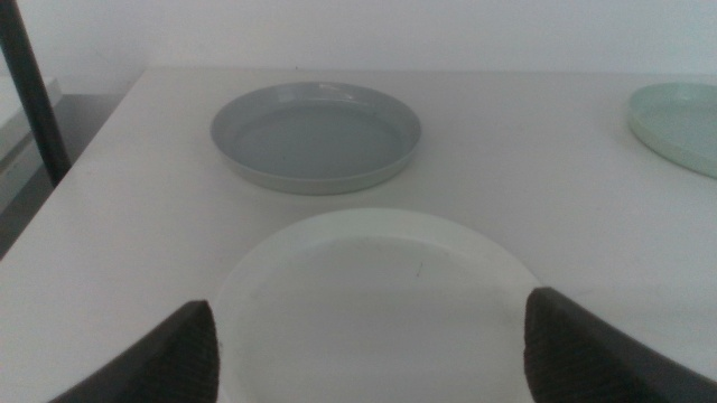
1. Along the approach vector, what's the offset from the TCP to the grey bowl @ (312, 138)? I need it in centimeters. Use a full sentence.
Along the gripper's pointing direction, the grey bowl @ (312, 138) lies ahead of the fingertips by 37.0 centimeters.
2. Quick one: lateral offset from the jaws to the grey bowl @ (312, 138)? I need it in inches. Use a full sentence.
With respect to the gripper tips, the lateral displacement of the grey bowl @ (312, 138) is 1.9 inches left.
